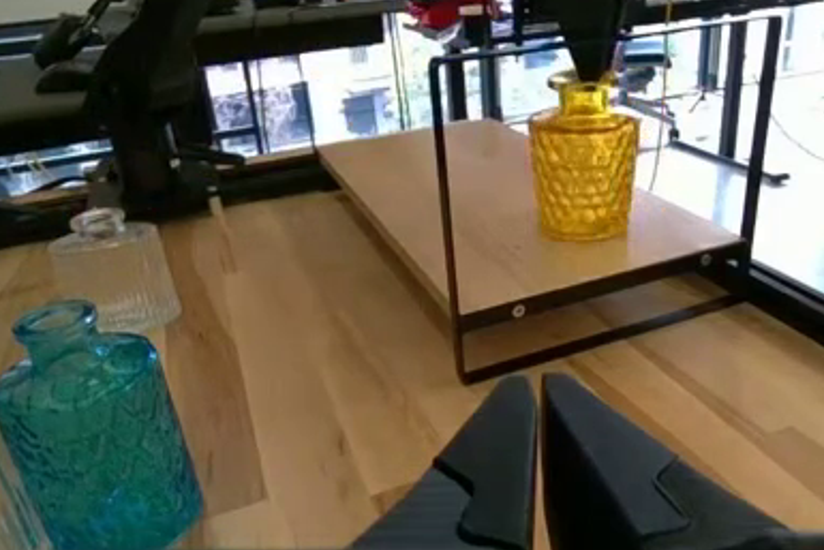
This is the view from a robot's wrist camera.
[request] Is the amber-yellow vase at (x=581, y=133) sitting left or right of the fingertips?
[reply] right
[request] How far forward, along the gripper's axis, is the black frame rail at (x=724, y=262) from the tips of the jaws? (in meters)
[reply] 0.346 meters
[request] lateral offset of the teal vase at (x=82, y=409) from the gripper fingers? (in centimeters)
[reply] left: 15.9 centimeters
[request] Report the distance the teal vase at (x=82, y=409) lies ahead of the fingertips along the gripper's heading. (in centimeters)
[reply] 13.4 centimeters
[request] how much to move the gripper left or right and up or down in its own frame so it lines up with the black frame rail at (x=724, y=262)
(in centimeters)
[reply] right: 15.9 centimeters, then down: 9.3 centimeters
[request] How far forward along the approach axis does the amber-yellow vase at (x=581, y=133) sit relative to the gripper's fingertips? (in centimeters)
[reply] 33.8 centimeters
